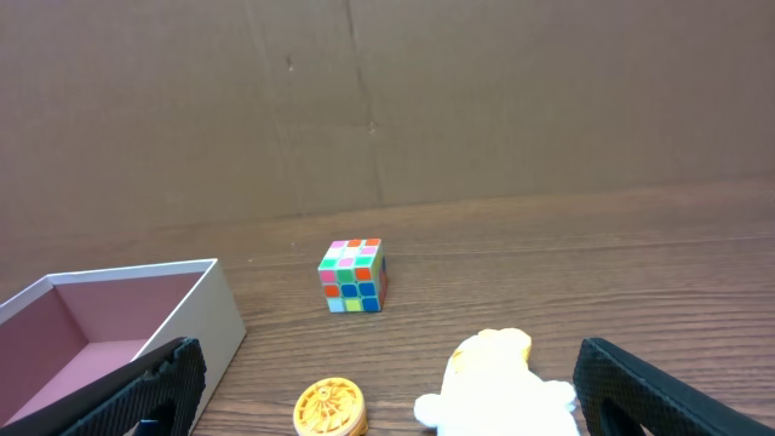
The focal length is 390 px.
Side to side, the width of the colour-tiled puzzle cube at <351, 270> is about 68 millimetres.
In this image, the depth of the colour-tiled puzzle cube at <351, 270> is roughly 386 millimetres.
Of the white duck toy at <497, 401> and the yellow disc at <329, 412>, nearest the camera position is the white duck toy.
